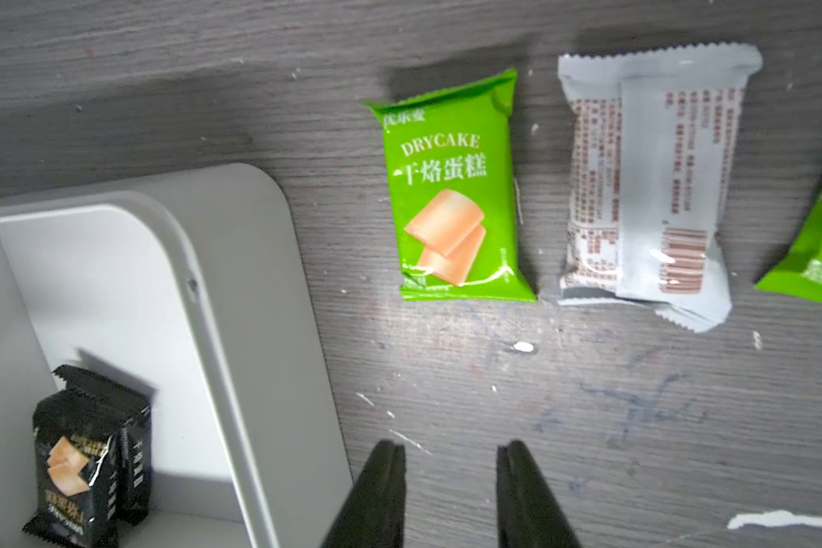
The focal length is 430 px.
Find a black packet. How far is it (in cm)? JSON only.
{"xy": [117, 397], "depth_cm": 22.8}
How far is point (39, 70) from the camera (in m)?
0.205
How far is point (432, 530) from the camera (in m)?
0.213
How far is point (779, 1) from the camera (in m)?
0.125
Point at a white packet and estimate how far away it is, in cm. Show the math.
Location: (655, 104)
Endpoints: (660, 50), (661, 316)
Size in pixels = √((661 - 660)² + (316 - 50)²) = 266 px
Physical size ≈ 7.9 cm
Depth = focal length × physical size / size in pixels = 430 × 7.9 / 266 = 12.8 cm
